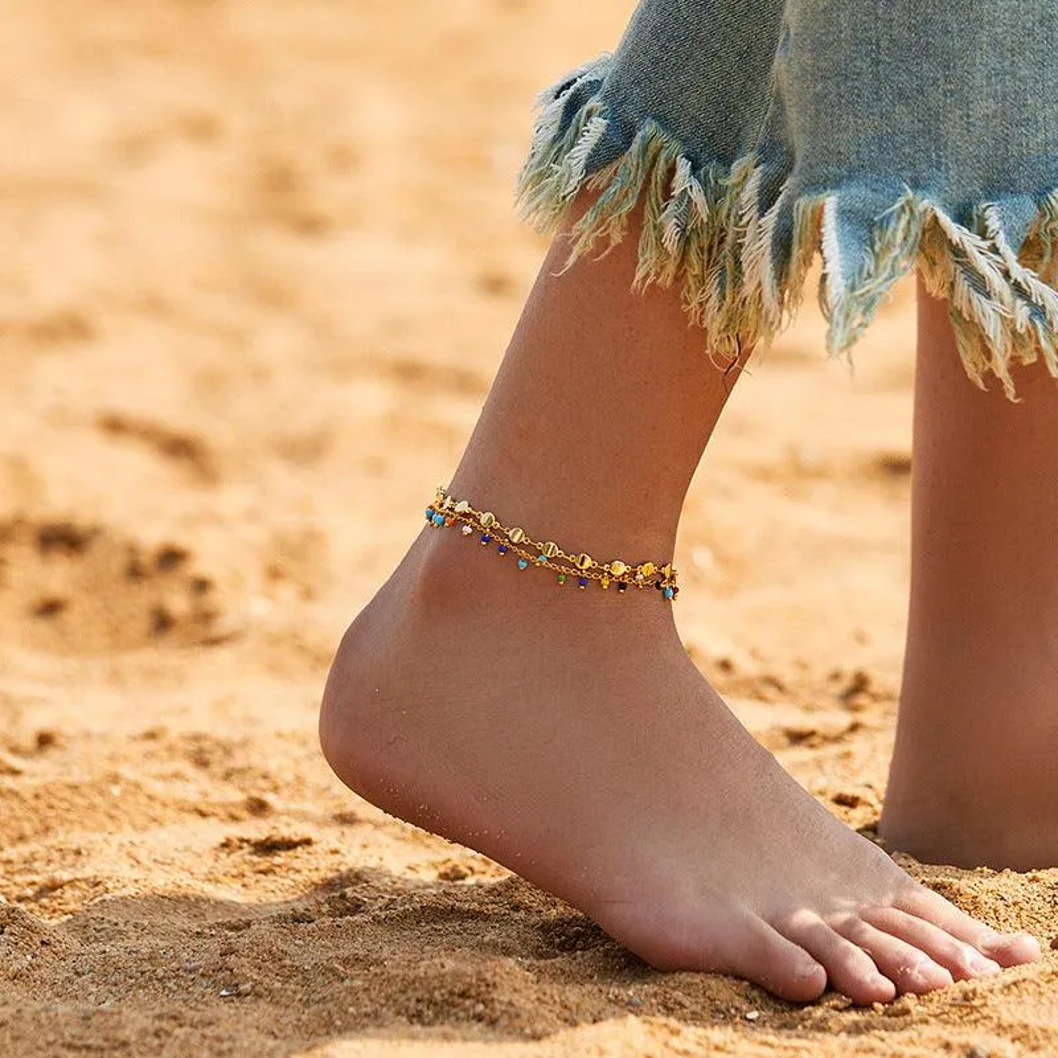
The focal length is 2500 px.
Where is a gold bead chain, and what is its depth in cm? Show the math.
Position in the image: (550, 549)
Endpoints: (426, 509), (677, 594)
Size in the image = √((677 - 426)² + (594 - 509)²) = 265 px
Real size ≈ 8.0 cm
Distance = focal length · real size / size in the image = 2500 · 8.0 / 265 = 75.5 cm
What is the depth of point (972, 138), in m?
0.659
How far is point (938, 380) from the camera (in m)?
0.799
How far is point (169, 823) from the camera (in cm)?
86.9
